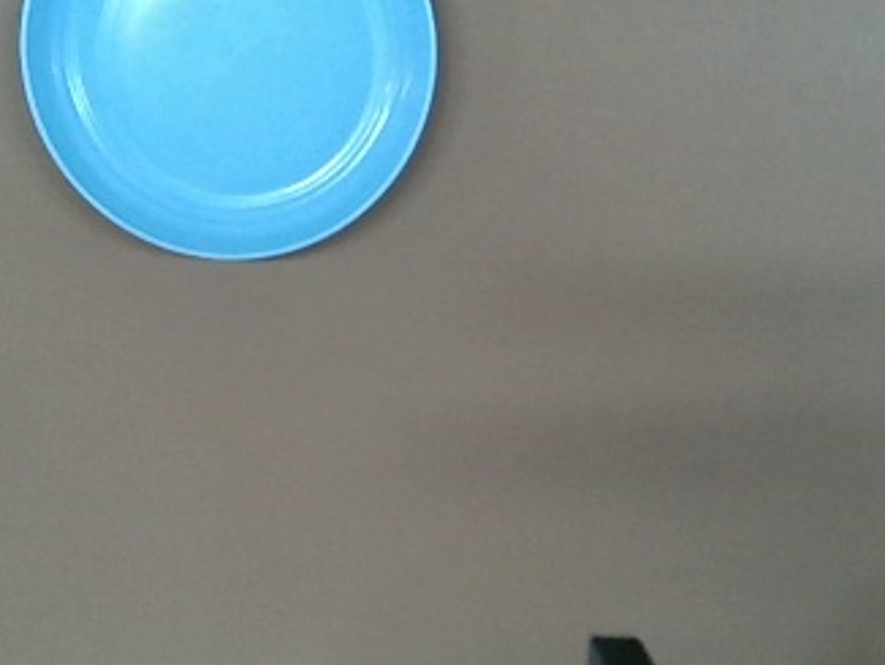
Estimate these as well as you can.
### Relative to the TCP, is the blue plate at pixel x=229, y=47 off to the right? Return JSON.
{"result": false}

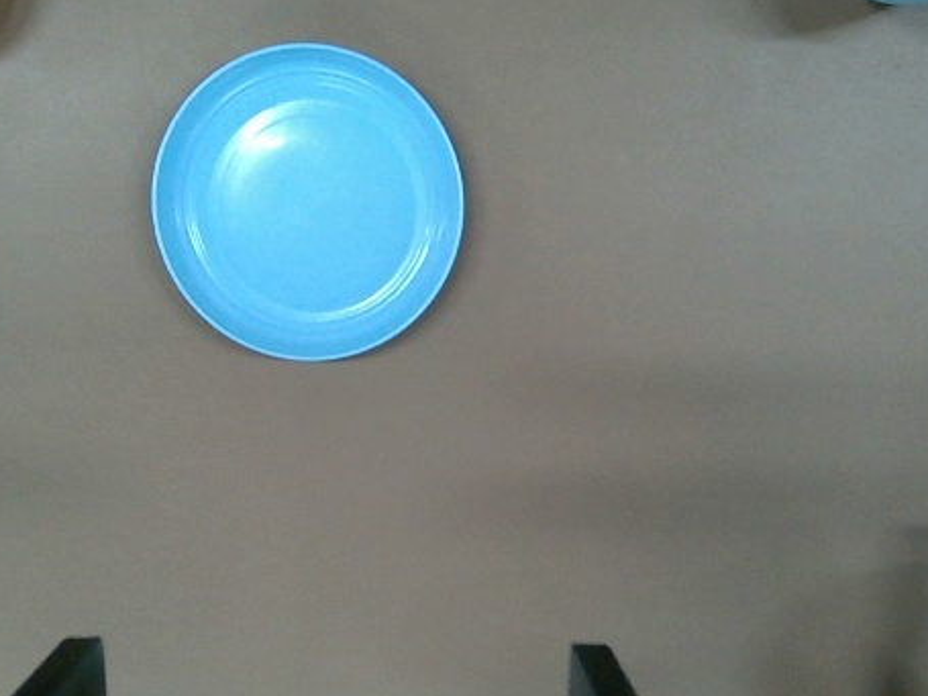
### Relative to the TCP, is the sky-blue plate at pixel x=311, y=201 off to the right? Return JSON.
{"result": false}

